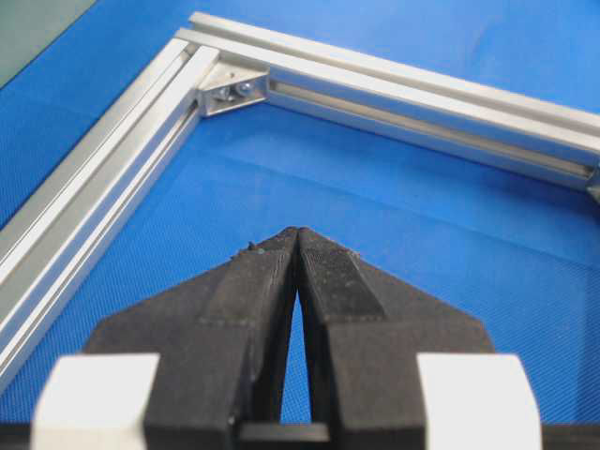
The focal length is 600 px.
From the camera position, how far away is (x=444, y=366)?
0.07 m

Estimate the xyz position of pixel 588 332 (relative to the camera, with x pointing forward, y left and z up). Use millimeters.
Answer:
(238, -120, -45)

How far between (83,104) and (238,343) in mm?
273

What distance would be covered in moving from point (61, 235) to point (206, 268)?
0.06 m

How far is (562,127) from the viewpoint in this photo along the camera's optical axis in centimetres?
27.4

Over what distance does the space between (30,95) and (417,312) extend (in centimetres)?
29.5

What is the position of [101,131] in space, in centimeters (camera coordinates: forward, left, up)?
(27.3, 8.6, 4.1)

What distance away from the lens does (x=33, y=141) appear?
0.976 ft

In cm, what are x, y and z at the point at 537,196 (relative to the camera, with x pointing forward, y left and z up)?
(28.5, -11.9, 1.2)

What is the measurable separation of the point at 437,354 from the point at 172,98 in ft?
0.77

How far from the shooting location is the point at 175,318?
3.24 inches

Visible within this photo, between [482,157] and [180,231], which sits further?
[482,157]

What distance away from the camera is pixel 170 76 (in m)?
0.30

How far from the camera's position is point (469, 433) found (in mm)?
62

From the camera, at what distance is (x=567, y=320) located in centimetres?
24.1

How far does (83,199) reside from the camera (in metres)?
0.25

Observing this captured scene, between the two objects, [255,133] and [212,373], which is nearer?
[212,373]

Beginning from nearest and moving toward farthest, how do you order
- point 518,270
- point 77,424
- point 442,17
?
point 77,424, point 518,270, point 442,17

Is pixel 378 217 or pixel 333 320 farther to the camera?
pixel 378 217

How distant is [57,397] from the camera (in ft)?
0.22

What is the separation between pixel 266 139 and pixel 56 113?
0.365 ft

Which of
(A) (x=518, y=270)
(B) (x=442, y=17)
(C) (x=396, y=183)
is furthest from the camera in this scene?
(B) (x=442, y=17)

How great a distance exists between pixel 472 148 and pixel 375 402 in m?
0.24
